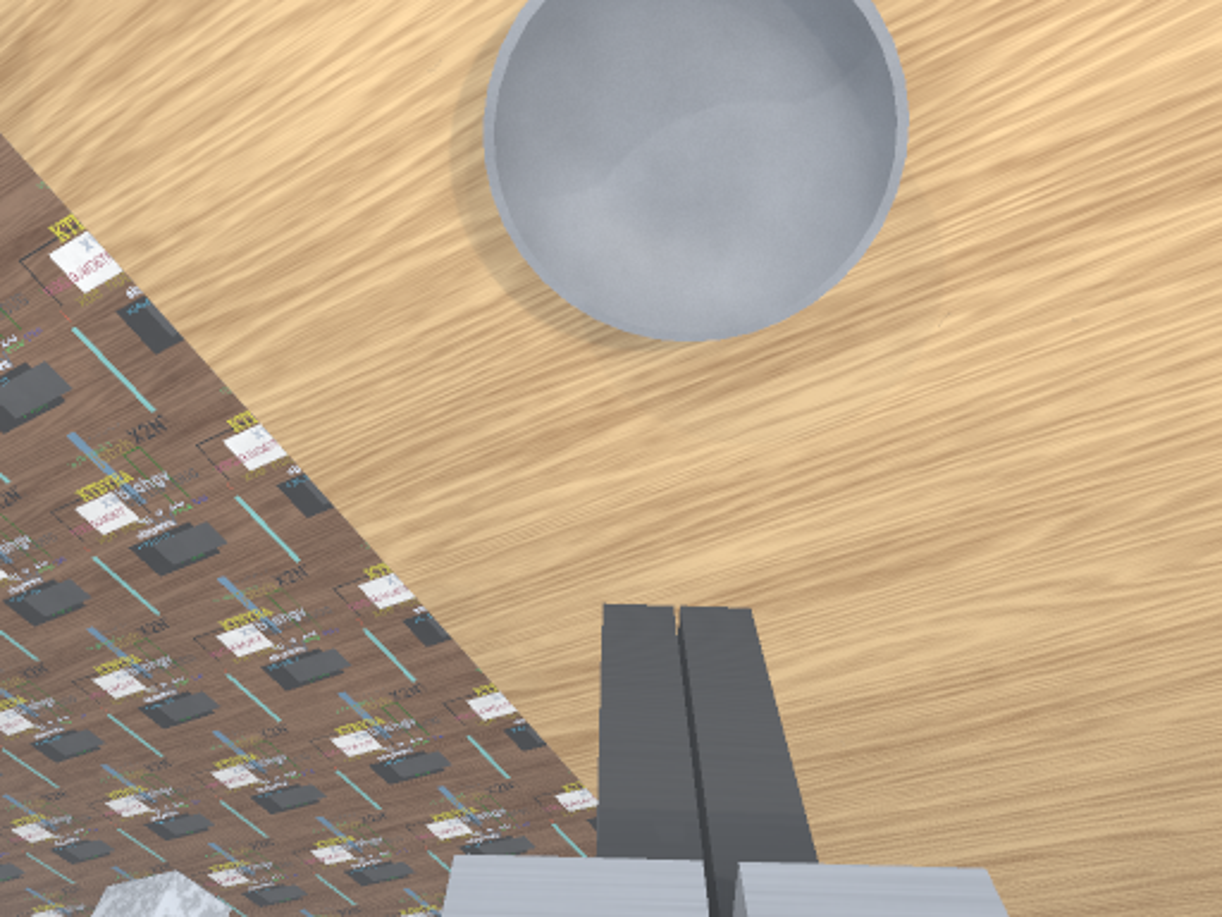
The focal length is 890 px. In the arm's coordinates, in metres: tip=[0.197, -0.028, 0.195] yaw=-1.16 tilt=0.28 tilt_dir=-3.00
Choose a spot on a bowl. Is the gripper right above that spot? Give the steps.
Bowl: at (695, 154)
Going straight down, the gripper lands at: (692, 161)
Offset right in the image ≈ 0.001 m
Offset up in the image ≈ 0.002 m
Image right, in the arm's axes = (cos(yaw), sin(yaw)) = (cos(-1.16), sin(-1.16)) = (0.399, -0.917)
Image up, in the arm's axes = (-sin(yaw), cos(yaw)) = (0.917, 0.399)
Move = offset right · image right + offset up · image up = 0.001 · (0.399, -0.917) + 0.002 · (0.917, 0.399) = (0.002, 0.000) m
New position = tip + move = (0.197, -0.028) + (0.002, 0.000) = (0.199, -0.028) m
Length of the move = √(0.002² + 0.000²) = 0.002 m
Lined up (within 0.02 m)? 0.002 < 0.02, so yes
